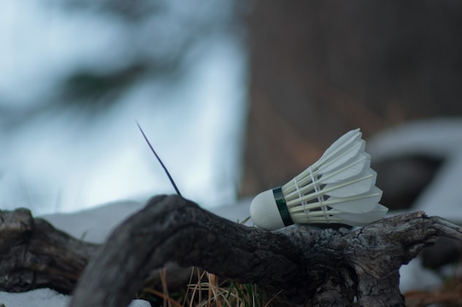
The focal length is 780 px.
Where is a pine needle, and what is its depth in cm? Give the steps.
Position in the image: (160, 161)
Opposite edges: (136, 122), (181, 196)
Apparent span = √((181 − 136)² + (196 − 122)²) = 87 px
Real span ≈ 5.5 cm
Distance = focal length × real span ÷ apparent span = 780 × 5.5 ÷ 87 = 49.3 cm
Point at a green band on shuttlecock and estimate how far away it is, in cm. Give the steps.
Position in the image: (282, 206)
Opposite edges: (275, 188), (289, 224)
Apparent span = √((289 − 275)² + (224 − 188)²) = 39 px
Real span ≈ 2.6 cm
Distance = focal length × real span ÷ apparent span = 780 × 2.6 ÷ 39 = 52.0 cm
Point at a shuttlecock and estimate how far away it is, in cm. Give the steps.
Position in the image: (325, 190)
Opposite edges: (252, 219), (373, 171)
Apparent span = √((373 − 252)² + (219 − 171)²) = 130 px
Real span ≈ 8.3 cm
Distance = focal length × real span ÷ apparent span = 780 × 8.3 ÷ 130 = 49.8 cm
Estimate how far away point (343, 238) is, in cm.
50.3
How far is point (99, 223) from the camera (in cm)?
66.7
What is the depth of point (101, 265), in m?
0.41
